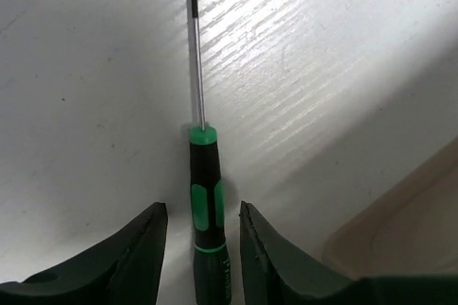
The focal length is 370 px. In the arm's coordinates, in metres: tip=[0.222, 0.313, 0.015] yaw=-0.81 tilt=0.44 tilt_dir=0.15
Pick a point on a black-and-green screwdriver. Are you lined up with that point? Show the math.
Black-and-green screwdriver: pixel (212, 259)
Spot straight below the gripper: (201, 211)
Offset right in the picture ≈ 0.002 m
Offset up in the picture ≈ -0.021 m
Picture right, in the arm's axes = (cos(yaw), sin(yaw)) = (cos(-0.81), sin(-0.81)) = (0.689, -0.724)
Picture up, in the arm's axes = (-sin(yaw), cos(yaw)) = (0.724, 0.689)
Move = offset right × picture right + offset up × picture up = 0.002 × (0.689, -0.724) + (-0.021) × (0.724, 0.689) = (-0.014, -0.016) m
Target = tip + move = (0.222, 0.313) + (-0.014, -0.016) = (0.208, 0.297) m
Distance to move = √((-0.014)² + (-0.016)²) = 0.021 m
Lined up (within 0.02 m)? 0.021 ≥ 0.02, so no
